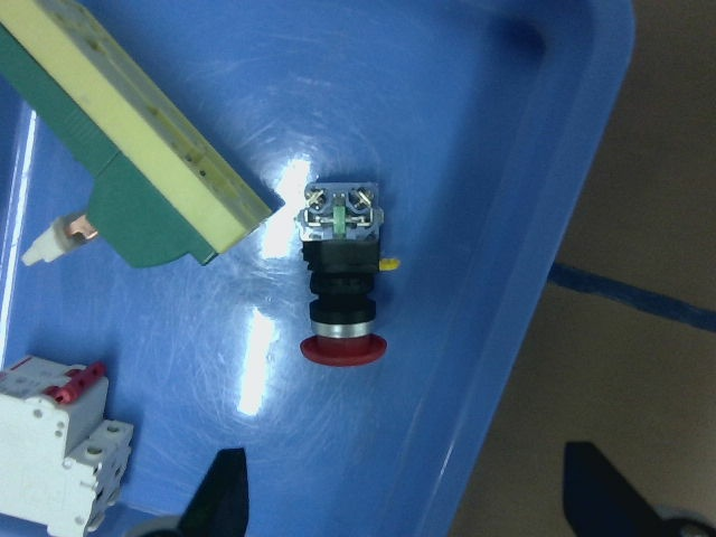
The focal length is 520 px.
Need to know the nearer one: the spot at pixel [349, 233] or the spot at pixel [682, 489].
spot at pixel [349, 233]
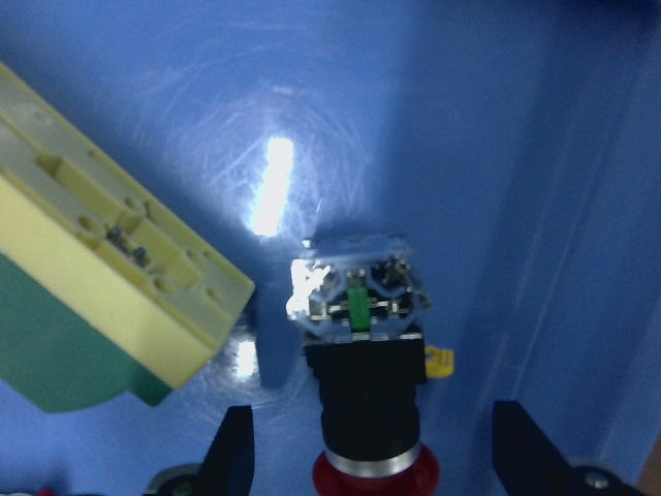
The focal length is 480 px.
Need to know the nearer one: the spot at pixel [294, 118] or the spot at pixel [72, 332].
spot at pixel [72, 332]
